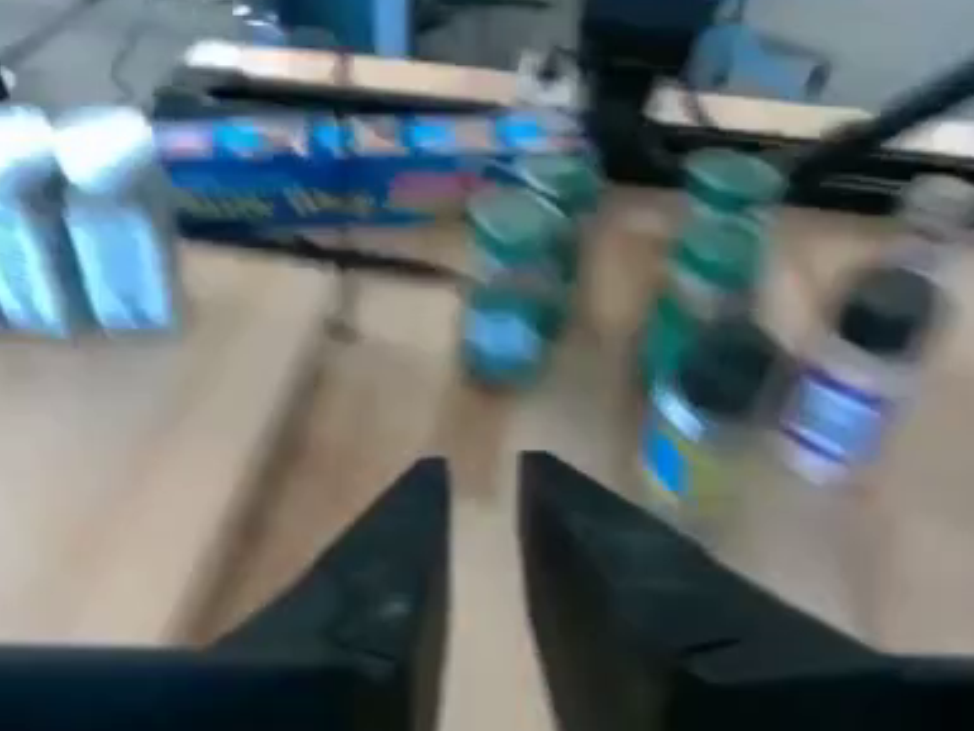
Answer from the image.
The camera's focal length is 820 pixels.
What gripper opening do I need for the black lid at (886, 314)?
3.6 cm

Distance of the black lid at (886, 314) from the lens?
36.2 cm

